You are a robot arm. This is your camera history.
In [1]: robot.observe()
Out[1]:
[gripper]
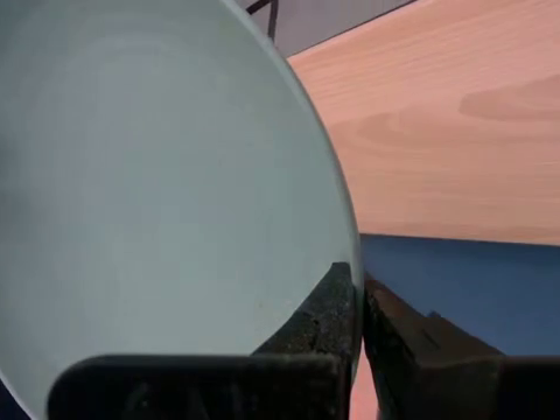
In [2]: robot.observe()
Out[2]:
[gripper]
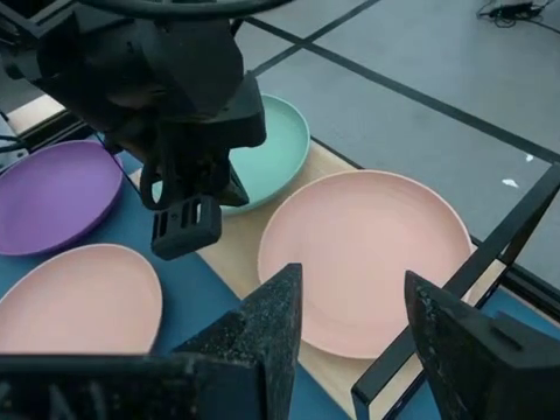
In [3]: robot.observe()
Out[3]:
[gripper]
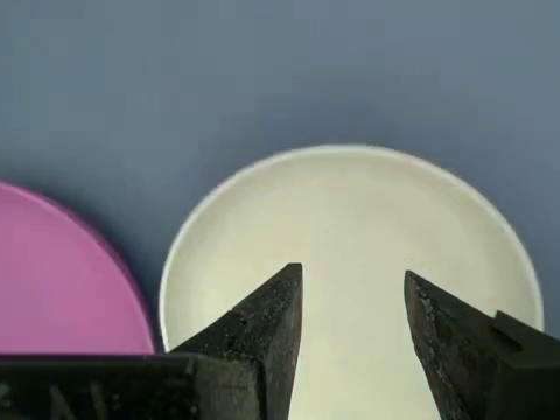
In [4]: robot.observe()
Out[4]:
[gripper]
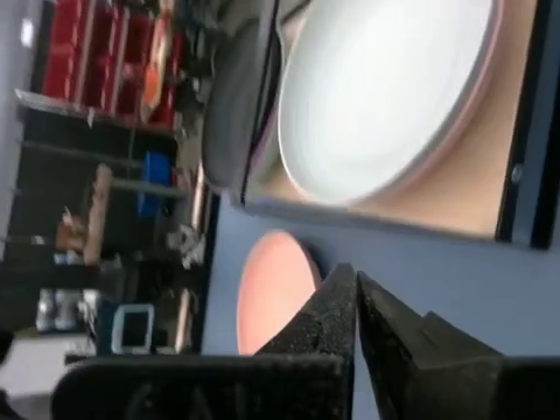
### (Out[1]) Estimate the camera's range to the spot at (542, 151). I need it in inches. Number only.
8.7

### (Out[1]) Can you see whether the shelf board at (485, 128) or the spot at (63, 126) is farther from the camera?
shelf board at (485, 128)

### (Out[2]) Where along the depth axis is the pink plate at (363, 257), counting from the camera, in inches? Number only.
14.6

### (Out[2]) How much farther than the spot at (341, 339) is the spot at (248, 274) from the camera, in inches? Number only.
2.2

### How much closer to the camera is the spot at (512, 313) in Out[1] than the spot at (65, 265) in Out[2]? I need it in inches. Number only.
7.6

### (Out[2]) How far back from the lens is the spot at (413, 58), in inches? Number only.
79.5

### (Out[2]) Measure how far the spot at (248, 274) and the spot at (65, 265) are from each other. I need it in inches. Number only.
8.8

